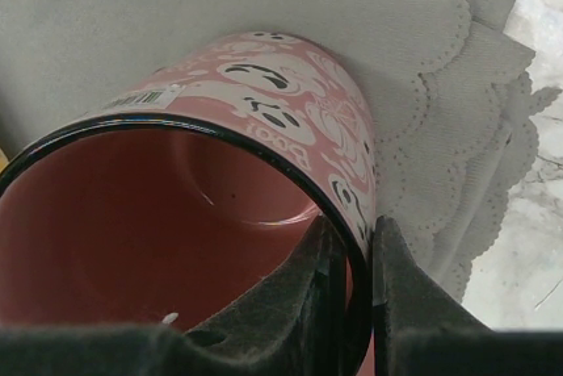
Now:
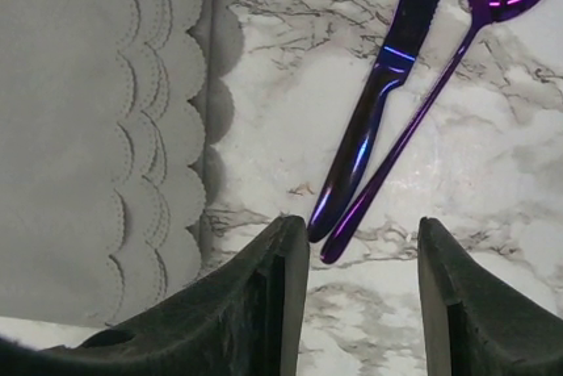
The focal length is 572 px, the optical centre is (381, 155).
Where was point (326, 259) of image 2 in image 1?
out of view
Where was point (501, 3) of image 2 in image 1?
out of view
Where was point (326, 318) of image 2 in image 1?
out of view
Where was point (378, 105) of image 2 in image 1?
out of view
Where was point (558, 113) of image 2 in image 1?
out of view
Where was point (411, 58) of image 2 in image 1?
out of view
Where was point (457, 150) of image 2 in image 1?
out of view
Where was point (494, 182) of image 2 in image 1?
out of view
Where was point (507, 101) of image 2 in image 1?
out of view
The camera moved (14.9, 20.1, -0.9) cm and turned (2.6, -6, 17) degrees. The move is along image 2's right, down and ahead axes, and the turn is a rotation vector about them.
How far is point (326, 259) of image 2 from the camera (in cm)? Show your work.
Same point in image 1: out of view, so can't triangulate
Depth by eye ~ 32.7 cm
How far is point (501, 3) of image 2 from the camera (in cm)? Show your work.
Same point in image 1: out of view, so can't triangulate
Depth by eye ~ 27.3 cm
